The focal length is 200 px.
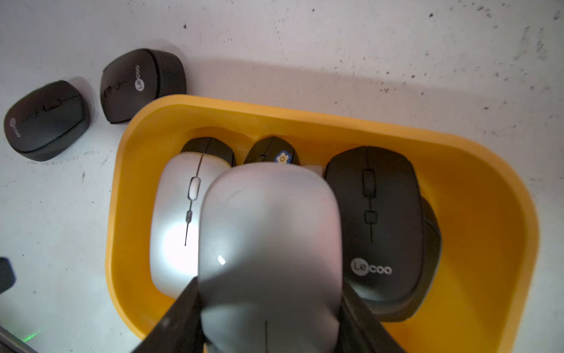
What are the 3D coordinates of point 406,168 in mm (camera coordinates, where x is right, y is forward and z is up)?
(81, 119, 5)

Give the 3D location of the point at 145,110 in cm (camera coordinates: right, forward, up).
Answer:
(-8.7, 13.5, 4.2)

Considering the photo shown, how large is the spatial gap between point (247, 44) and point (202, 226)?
16.8cm

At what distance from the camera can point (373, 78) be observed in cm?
16.6

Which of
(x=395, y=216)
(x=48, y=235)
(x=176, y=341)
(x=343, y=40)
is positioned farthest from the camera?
(x=48, y=235)

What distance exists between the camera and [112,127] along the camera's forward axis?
22.0 centimetres

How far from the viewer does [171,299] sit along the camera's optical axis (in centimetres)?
16.2

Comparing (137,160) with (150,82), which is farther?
(150,82)

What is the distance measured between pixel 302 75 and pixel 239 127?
0.075 meters

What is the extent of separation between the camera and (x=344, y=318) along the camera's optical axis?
0.256 feet

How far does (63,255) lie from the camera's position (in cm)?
24.3

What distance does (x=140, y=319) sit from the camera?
0.149m

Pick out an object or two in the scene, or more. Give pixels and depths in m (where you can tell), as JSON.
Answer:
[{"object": "box", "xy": [305, 116], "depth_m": 0.114}, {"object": "silver mouse", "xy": [269, 231]}]

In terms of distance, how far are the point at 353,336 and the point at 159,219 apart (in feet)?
0.437

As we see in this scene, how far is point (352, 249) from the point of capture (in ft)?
0.378

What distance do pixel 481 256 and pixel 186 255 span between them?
18.3 cm

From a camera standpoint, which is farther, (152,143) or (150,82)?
(150,82)

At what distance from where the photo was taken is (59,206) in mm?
240
